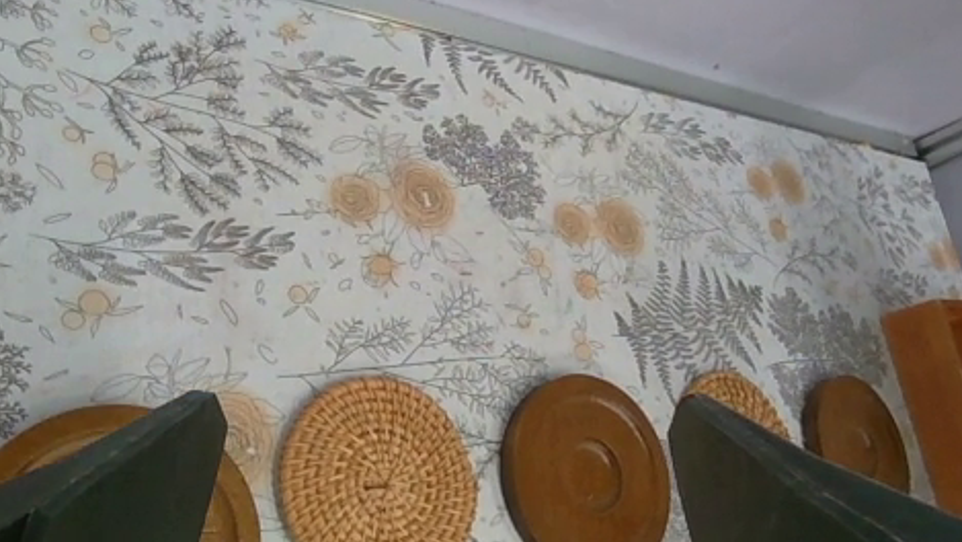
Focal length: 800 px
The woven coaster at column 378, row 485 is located 21.9 cm from the end effector's fingertips.
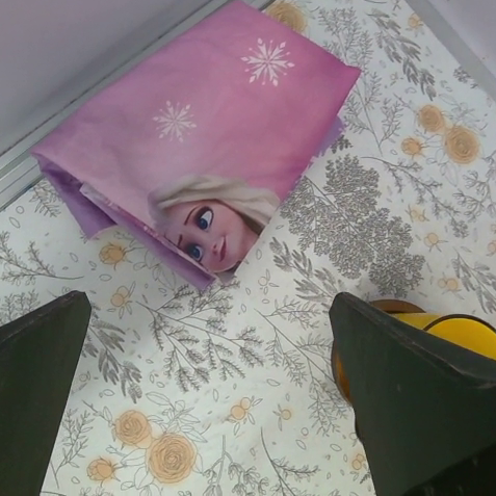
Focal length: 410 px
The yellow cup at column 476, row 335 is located 23.1 cm from the end effector's fingertips.
